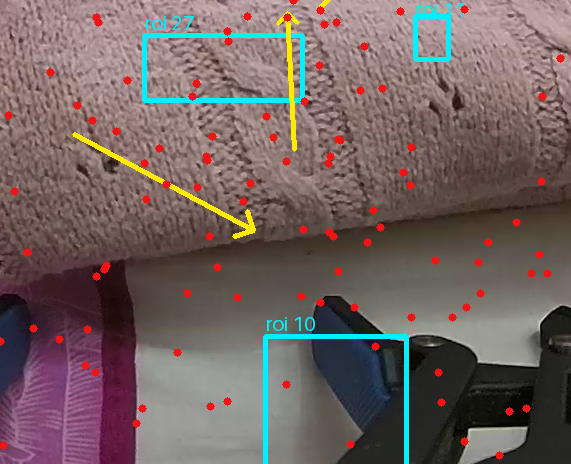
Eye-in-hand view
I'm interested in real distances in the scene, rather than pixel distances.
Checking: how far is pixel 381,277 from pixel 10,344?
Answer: Approx. 9.5 centimeters.
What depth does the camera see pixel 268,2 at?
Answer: Approx. 13.7 centimeters.
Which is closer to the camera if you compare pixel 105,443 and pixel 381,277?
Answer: Pixel 105,443.
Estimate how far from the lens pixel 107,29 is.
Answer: Approx. 12.7 centimeters.
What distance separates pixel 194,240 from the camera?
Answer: Approx. 13.4 centimeters.
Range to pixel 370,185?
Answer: Approx. 13.9 centimeters.
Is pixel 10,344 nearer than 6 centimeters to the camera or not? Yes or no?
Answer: No.
